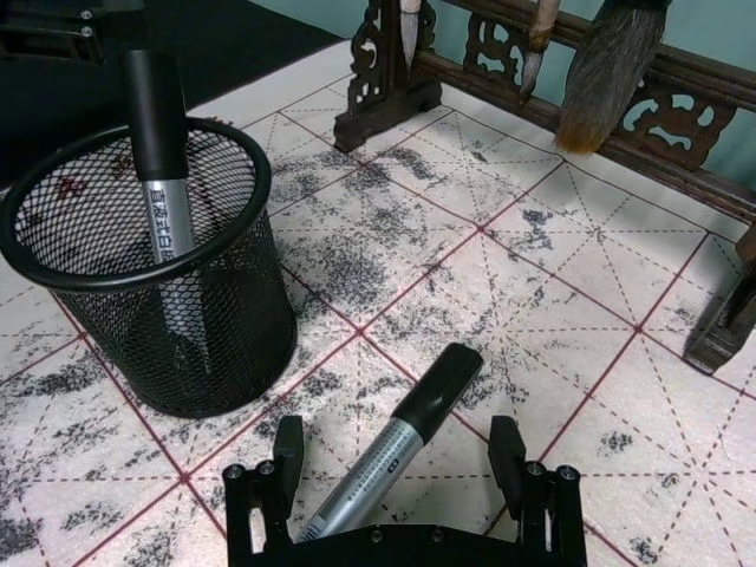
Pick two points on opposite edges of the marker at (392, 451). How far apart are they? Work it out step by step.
True size: about 1.6 cm
Opposite edges: (375, 438), (408, 463)
Size in the image = sqrt((408 - 375)^2 + (463 - 438)^2) = 41 px
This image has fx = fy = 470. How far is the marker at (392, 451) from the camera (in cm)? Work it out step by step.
Distance from the camera = focal length * true size / size in the image = 470 * 1.6 / 41 = 18.3 cm
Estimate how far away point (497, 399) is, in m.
0.211
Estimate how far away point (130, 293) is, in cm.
14.3
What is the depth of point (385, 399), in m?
0.212
